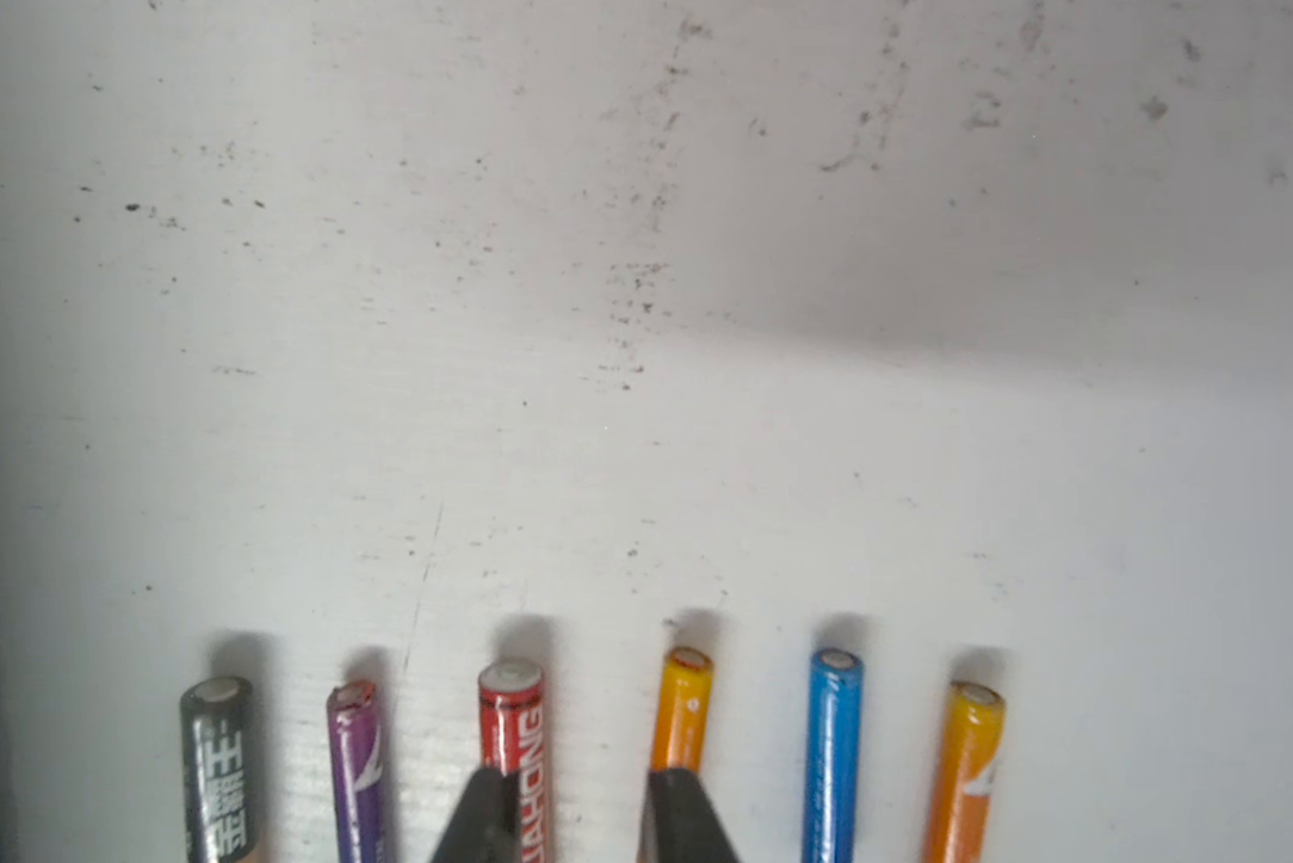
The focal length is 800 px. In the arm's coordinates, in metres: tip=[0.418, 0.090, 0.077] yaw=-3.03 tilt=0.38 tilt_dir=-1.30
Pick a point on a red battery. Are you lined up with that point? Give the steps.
Red battery: at (507, 679)
Where the gripper would land: (585, 592)
Offset right in the image ≈ -0.015 m
Offset up in the image ≈ -0.013 m
Image right, in the arm's axes = (cos(yaw), sin(yaw)) = (cos(-3.03), sin(-3.03)) = (-0.994, -0.111)
Image up, in the arm's axes = (-sin(yaw), cos(yaw)) = (0.111, -0.994)
Move = offset right · image right + offset up · image up = -0.015 · (-0.994, -0.111) + (-0.013) · (0.111, -0.994) = (0.013, 0.015) m
New position = tip + move = (0.418, 0.090) + (0.013, 0.015) = (0.431, 0.105) m
Distance to move = √(0.013² + 0.015²) = 0.01985 m
Lined up (within 0.02 m)? 0.01985 < 0.02, so yes
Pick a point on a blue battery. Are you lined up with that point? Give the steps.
Blue battery: at (834, 704)
Where the gripper would land: (585, 592)
Offset right in the image ≈ 0.047 m
Offset up in the image ≈ -0.016 m
Image right, in the arm's axes = (cos(yaw), sin(yaw)) = (cos(-3.03), sin(-3.03)) = (-0.994, -0.111)
Image up, in the arm's axes = (-sin(yaw), cos(yaw)) = (0.111, -0.994)
Move = offset right · image right + offset up · image up = 0.047 · (-0.994, -0.111) + (-0.016) · (0.111, -0.994) = (-0.048, 0.011) m
New position = tip + move = (0.418, 0.090) + (-0.048, 0.011) = (0.370, 0.101) m
Distance to move = √((-0.048)² + 0.011²) = 0.049 m
Lined up (within 0.02 m)? 0.049 ≥ 0.02, so no
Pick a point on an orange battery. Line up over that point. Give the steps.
Orange battery: at (977, 709)
Where the gripper would land: (585, 592)
Offset right in the image ≈ 0.075 m
Offset up in the image ≈ -0.016 m
Image right, in the arm's axes = (cos(yaw), sin(yaw)) = (cos(-3.03), sin(-3.03)) = (-0.994, -0.111)
Image up, in the arm's axes = (-sin(yaw), cos(yaw)) = (0.111, -0.994)
Move = offset right · image right + offset up · image up = 0.075 · (-0.994, -0.111) + (-0.016) · (0.111, -0.994) = (-0.076, 0.008) m
New position = tip + move = (0.418, 0.090) + (-0.076, 0.008) = (0.342, 0.098) m
Distance to move = √((-0.076)² + 0.008²) = 0.076 m
Lined up before the move (within 0.02 m)? 0.076 ≥ 0.02, so no
